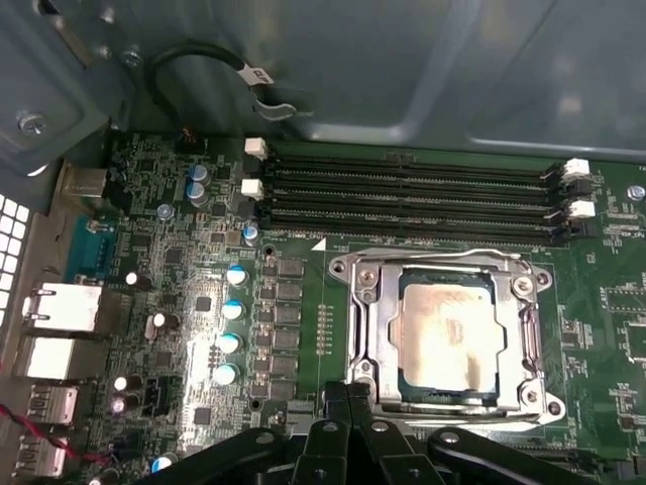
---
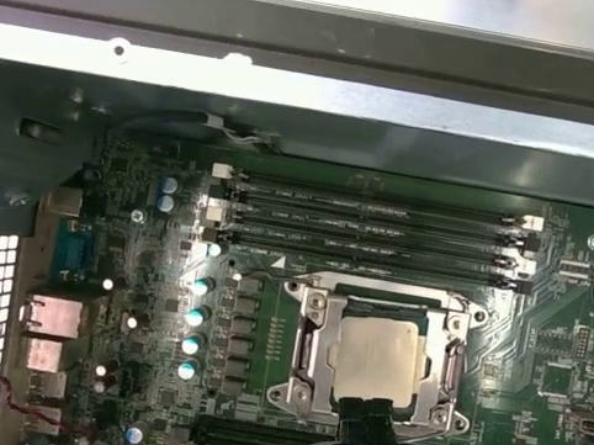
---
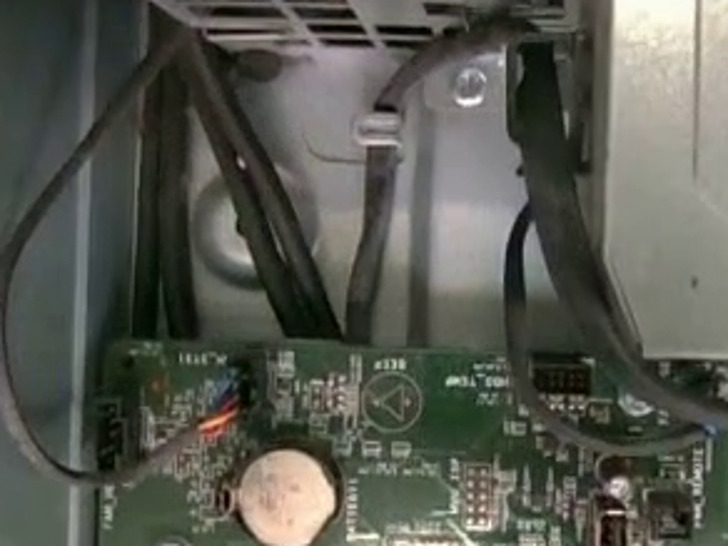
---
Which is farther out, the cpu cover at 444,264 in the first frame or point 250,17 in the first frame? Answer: The cpu cover at 444,264 in the first frame
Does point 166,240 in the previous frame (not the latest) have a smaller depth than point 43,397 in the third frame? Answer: No
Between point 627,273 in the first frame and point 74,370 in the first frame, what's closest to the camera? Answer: Point 74,370 in the first frame
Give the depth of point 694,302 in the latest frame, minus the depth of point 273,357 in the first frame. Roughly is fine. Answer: -46 mm
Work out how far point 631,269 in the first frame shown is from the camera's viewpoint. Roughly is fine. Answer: 186 mm
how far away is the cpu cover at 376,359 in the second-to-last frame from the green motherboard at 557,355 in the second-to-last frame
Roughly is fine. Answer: 93 mm
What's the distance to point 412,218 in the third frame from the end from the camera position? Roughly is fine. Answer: 187 mm
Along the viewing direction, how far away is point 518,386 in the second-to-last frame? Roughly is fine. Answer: 237 mm
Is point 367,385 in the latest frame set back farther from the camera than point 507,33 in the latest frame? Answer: Yes
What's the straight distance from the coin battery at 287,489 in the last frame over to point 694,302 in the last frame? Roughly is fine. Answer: 109 mm
